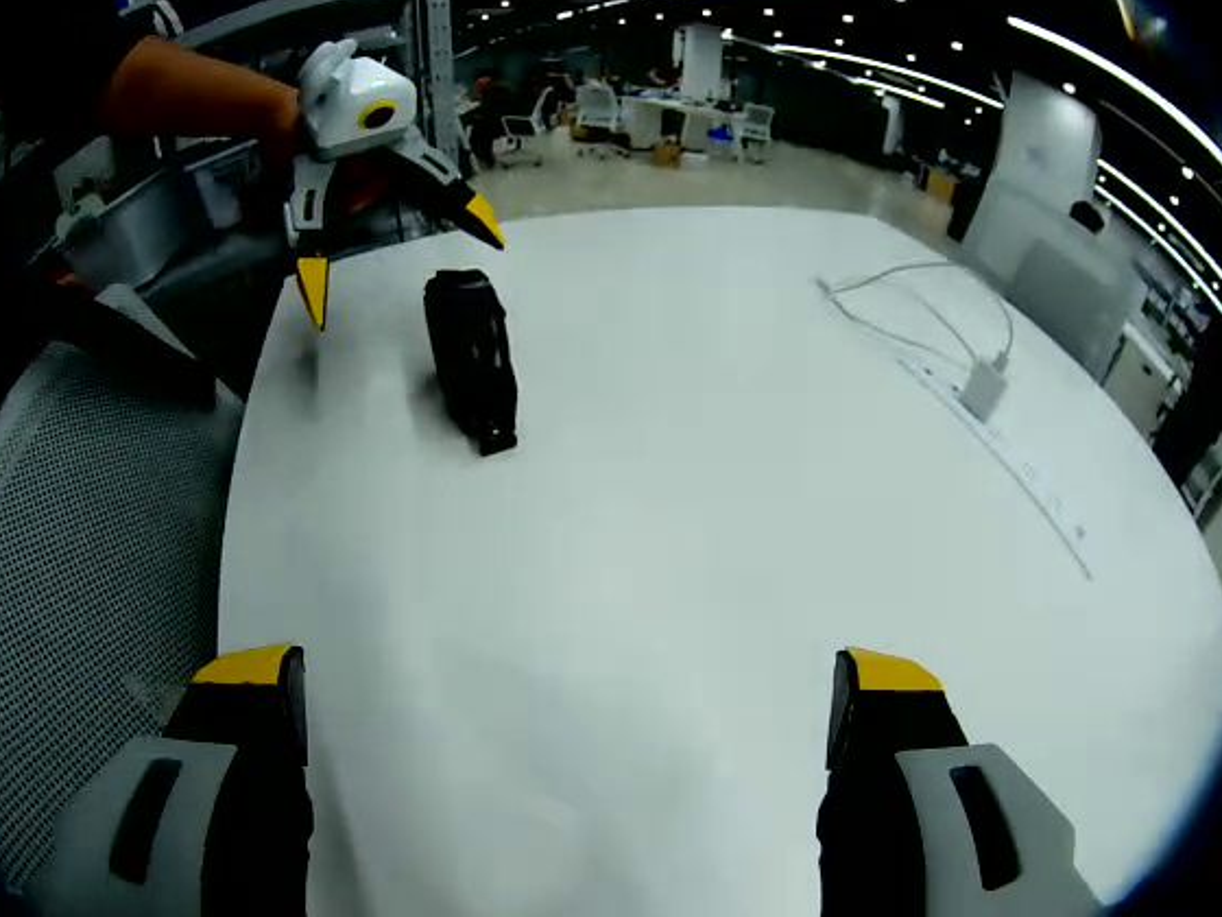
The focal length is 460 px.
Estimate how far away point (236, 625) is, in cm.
17.8
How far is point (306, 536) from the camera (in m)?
0.22
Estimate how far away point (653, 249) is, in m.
0.46
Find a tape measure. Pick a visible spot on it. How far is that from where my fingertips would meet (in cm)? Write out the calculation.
Where the fingertips would meet: at (580, 633), depth ≈ 12.5 cm
Tape measure: at (470, 356), depth ≈ 26.4 cm
Ahead = object depth - fingertip depth = 26.4 - 12.5 = 13.9 cm
Right of the fingertips ≈ -6.0 cm
Down from the fingertips ≈ -10.0 cm
Distance = √(ahead² + right² + down²) = √(13.9² + (-6.0)² + (-10.0)²) = 18.1 cm
